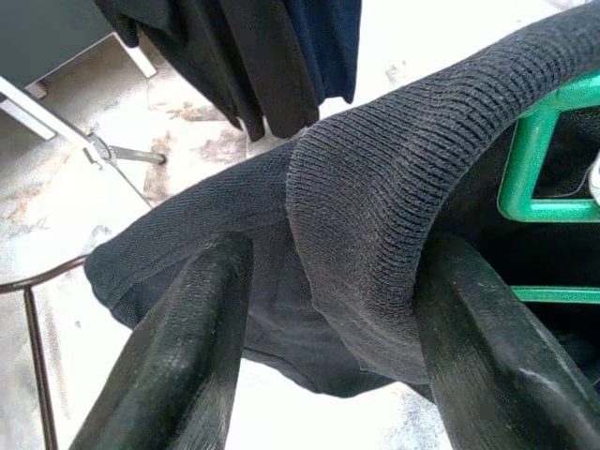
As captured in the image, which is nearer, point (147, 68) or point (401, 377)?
point (401, 377)

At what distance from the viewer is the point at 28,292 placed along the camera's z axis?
33.75 inches

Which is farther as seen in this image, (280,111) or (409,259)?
(280,111)

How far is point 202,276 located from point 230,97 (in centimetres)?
79.6

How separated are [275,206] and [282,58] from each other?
600 millimetres

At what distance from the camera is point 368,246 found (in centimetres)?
8.2

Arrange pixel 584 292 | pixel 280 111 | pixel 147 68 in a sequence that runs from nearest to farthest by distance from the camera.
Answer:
1. pixel 584 292
2. pixel 280 111
3. pixel 147 68

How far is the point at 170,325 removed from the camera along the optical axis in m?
0.060

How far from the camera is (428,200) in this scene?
71mm

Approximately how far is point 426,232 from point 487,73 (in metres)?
0.031

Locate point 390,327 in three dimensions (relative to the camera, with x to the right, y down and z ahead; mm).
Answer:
(20, 24, 89)

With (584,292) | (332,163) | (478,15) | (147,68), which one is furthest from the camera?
(147,68)

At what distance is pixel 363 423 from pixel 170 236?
675 millimetres

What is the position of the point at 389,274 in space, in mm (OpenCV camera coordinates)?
(18, 10, 80)

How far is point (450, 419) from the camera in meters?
0.073

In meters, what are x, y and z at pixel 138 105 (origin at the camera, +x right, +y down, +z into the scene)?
(-0.542, -0.397, 1.248)

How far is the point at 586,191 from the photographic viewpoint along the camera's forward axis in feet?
0.344

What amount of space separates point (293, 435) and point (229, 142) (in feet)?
2.432

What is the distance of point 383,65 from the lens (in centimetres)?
103.3

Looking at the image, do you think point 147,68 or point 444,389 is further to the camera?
point 147,68

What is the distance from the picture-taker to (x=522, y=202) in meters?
0.095

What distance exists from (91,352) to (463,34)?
48.80 inches

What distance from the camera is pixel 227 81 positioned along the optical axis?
728 millimetres
